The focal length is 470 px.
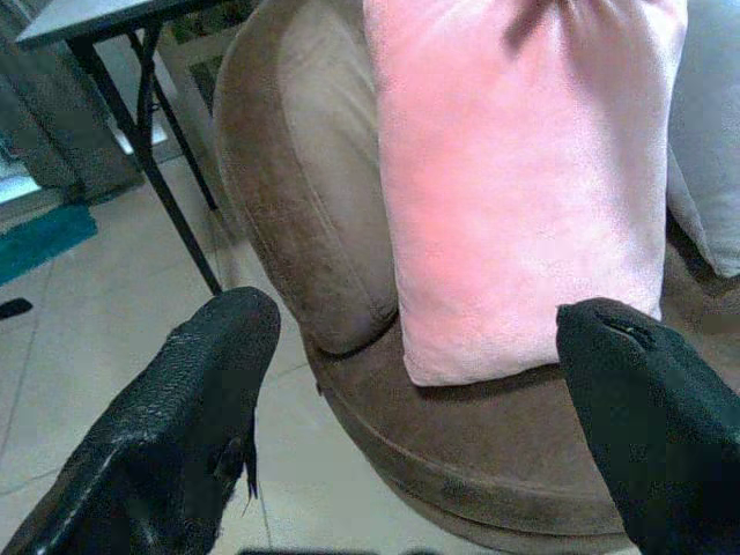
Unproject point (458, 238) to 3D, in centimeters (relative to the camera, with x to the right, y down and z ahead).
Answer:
(7.1, -3.2, 40.0)

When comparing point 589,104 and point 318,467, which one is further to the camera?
point 318,467

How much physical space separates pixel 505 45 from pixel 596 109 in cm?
8.5

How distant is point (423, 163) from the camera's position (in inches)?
15.20

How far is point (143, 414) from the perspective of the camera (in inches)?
2.39

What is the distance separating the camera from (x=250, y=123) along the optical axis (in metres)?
0.508

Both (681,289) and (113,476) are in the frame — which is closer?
(113,476)

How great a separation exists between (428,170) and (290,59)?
28.2 cm

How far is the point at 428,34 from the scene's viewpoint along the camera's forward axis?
0.343m

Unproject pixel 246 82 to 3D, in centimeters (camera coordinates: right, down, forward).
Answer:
(-14.5, -21.9, 53.2)

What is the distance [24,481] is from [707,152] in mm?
1306

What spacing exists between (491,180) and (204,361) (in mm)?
340

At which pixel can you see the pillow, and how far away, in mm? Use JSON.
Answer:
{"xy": [519, 175], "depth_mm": 372}

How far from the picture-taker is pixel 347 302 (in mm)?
540

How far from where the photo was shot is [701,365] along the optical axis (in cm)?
7.0

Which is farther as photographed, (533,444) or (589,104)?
(533,444)

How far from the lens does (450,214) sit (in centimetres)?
39.4

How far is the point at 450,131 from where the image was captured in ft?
1.202
